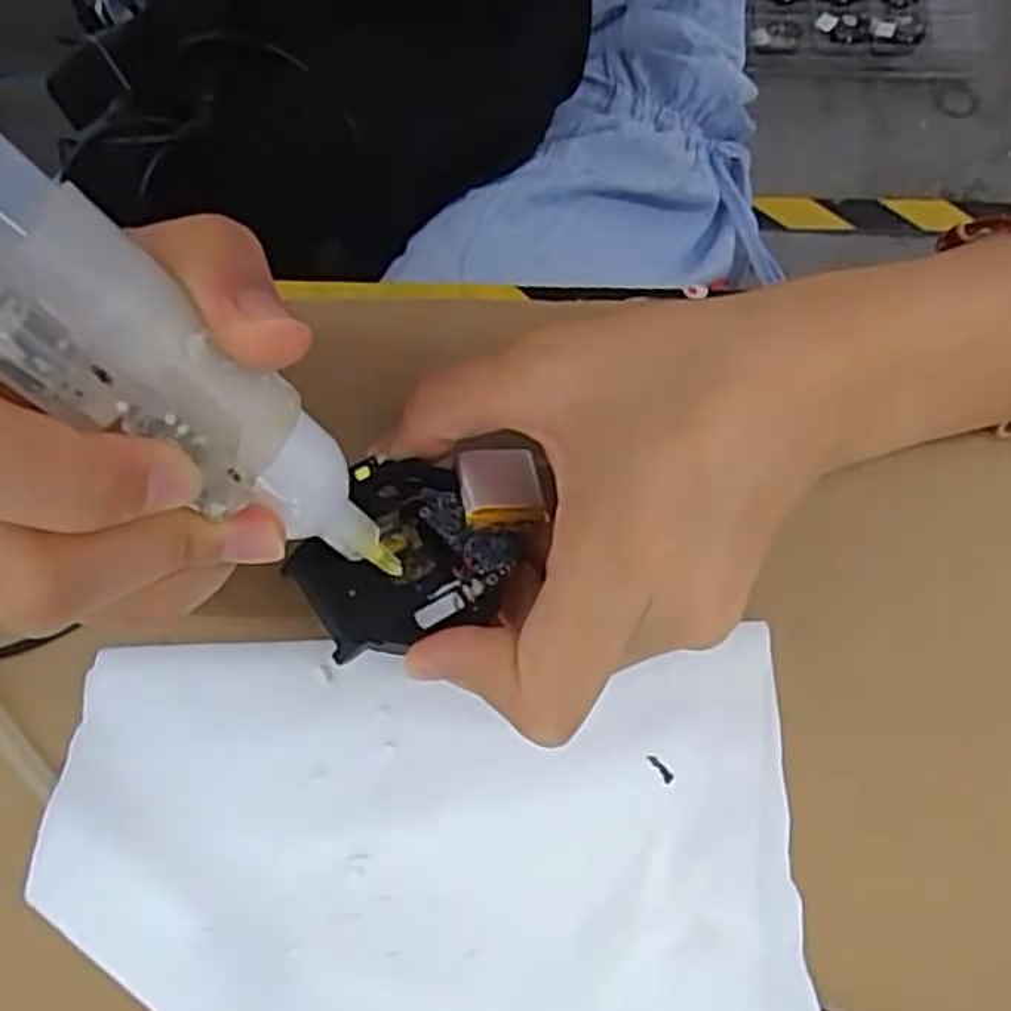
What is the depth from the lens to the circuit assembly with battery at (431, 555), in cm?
21.8
